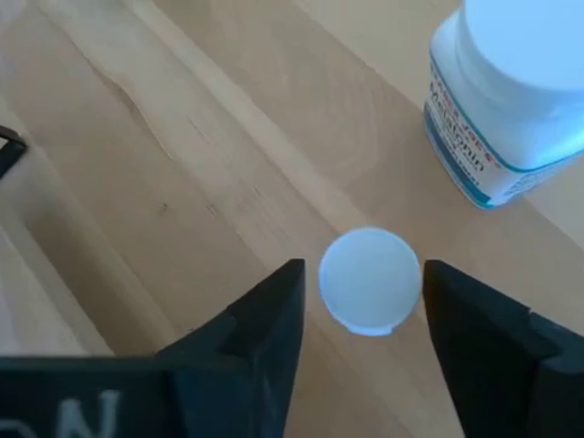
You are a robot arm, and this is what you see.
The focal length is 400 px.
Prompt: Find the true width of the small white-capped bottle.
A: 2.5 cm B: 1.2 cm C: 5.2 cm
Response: A

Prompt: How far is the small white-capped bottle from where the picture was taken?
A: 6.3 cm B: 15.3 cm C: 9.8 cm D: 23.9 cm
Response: C

